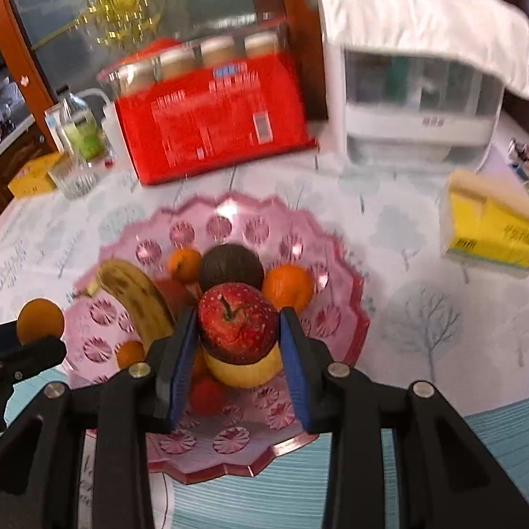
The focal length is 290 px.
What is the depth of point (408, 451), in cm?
4.7
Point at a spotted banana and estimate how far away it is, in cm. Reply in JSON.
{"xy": [137, 297], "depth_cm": 20.8}
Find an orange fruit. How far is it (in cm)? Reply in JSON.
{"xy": [40, 318], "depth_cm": 13.9}
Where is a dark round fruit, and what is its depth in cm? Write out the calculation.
Position in the image: (232, 266)
Edge pixels: (199, 268), (262, 265)
Size in the image = sqrt((262 - 199)^2 + (268 - 265)^2) = 63 px
Real size: about 5.4 cm
Distance = focal length * real size / size in the image = 290 * 5.4 / 63 = 24.9 cm
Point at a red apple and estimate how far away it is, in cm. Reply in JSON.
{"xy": [237, 323], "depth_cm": 10.1}
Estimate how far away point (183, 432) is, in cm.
19.0
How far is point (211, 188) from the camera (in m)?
0.44
